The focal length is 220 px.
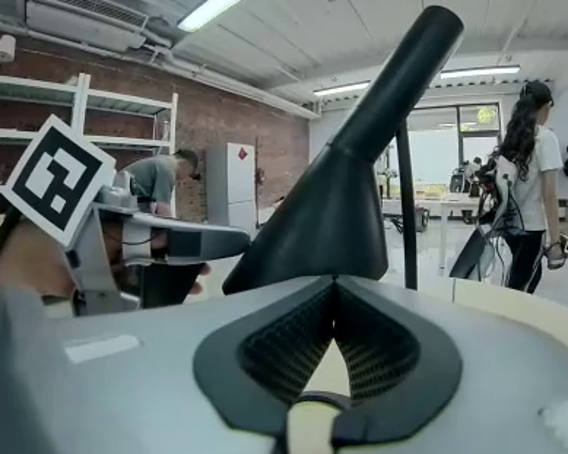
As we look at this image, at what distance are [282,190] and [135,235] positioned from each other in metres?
3.961

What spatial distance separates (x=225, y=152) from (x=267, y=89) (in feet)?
4.946

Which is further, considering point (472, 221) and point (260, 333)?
point (472, 221)

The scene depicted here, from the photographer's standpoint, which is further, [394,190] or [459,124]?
[394,190]

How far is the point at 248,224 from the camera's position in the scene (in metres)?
2.888

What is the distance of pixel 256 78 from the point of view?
9.674ft

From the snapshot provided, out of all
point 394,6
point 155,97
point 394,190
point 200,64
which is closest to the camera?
point 394,6

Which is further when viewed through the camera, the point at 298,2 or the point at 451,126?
the point at 451,126

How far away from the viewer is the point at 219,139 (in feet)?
9.584

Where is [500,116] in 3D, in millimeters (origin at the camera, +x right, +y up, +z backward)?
(3509, 1658, -2194)

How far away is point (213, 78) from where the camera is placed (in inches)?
92.17

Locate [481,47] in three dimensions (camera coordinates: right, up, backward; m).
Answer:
(2.021, 1.812, -1.199)

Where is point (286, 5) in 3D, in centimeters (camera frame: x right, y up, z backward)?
(-8.8, 187.3, -131.9)

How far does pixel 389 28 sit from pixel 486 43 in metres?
1.151

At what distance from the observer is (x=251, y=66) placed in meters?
2.564

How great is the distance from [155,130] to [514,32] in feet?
12.675

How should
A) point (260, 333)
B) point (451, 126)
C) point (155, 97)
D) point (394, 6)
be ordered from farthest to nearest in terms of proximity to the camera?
point (451, 126)
point (155, 97)
point (394, 6)
point (260, 333)

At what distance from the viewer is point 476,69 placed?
4.643 feet

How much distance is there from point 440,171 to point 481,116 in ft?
4.172

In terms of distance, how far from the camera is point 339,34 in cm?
168.6

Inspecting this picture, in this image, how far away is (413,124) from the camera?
127.52 inches

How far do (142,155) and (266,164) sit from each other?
195.5cm

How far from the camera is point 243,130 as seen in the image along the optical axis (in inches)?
125.94
